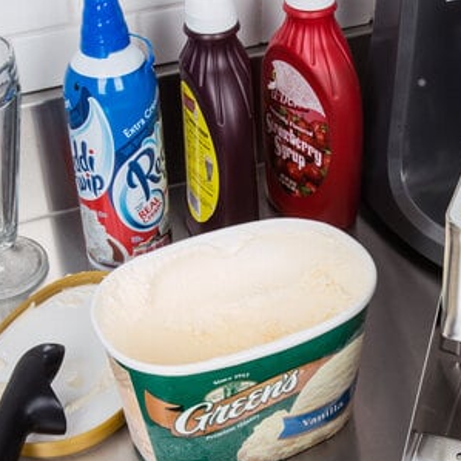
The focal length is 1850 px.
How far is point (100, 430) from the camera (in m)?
1.34
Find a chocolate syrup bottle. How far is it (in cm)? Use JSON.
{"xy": [215, 113], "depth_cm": 141.7}
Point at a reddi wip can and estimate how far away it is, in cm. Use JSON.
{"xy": [114, 136], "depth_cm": 138.7}
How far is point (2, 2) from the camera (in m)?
1.43
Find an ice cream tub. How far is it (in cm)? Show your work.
Pixel: (238, 346)
Opposite edges: (127, 423), (367, 253)
Span in the image = sqrt((367 - 127)^2 + (423 - 253)^2) = 294 px
Physical span: about 20.8 cm
Distance from the camera = focal length * physical span / span in the image = 1850 * 20.8 / 294 = 130.9 cm
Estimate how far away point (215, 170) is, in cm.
145.2
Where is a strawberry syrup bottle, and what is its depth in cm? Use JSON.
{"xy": [310, 105], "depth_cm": 143.8}
